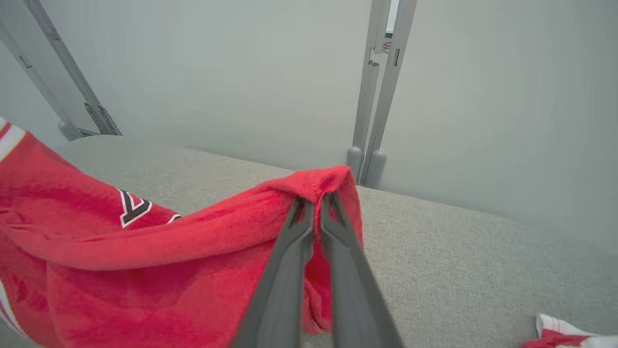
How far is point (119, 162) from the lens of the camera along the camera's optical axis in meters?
0.434

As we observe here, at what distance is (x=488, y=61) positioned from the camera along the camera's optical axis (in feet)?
1.494

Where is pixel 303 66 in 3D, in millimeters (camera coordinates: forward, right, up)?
(575, -11, 257)

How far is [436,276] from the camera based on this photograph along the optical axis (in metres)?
0.286

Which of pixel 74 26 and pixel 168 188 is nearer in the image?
pixel 168 188

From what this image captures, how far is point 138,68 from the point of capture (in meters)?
0.727

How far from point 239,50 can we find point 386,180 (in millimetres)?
551

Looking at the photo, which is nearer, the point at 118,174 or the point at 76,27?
the point at 118,174

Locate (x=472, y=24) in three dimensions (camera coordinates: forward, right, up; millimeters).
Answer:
(427, 305, 275)

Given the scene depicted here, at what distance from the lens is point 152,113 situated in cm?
84.8

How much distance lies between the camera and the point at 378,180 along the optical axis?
746mm

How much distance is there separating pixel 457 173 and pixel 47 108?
50.80 inches

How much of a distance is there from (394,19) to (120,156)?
0.596 metres

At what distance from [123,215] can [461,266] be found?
1.235ft

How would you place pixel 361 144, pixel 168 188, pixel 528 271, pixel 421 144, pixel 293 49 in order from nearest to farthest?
pixel 528 271
pixel 168 188
pixel 293 49
pixel 421 144
pixel 361 144

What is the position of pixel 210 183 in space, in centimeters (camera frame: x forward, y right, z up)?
(39.6, -16.2, -1.8)

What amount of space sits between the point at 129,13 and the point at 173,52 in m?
0.140

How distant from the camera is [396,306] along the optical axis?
0.258 meters

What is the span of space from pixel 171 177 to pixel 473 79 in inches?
24.28

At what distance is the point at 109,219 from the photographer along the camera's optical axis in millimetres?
198

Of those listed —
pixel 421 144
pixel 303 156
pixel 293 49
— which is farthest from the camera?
pixel 303 156

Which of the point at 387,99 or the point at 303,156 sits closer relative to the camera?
the point at 387,99

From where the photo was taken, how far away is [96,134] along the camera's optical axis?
94.1 cm
